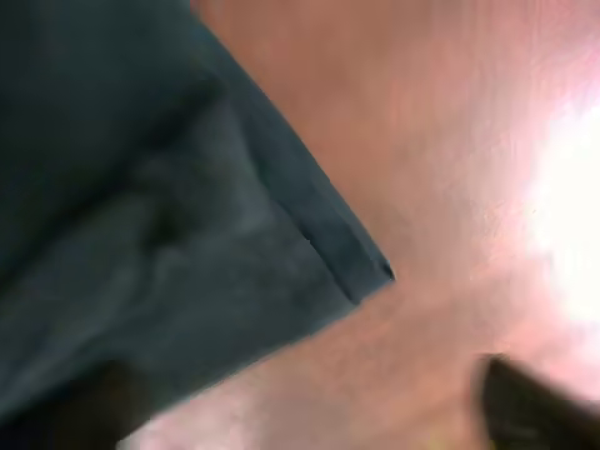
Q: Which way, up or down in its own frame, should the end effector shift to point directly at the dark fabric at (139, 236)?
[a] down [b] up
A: [a]
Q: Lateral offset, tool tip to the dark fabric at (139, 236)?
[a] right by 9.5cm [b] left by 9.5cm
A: [b]
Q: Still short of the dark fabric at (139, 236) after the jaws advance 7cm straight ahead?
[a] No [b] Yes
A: [b]
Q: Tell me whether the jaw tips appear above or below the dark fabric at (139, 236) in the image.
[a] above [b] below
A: [b]
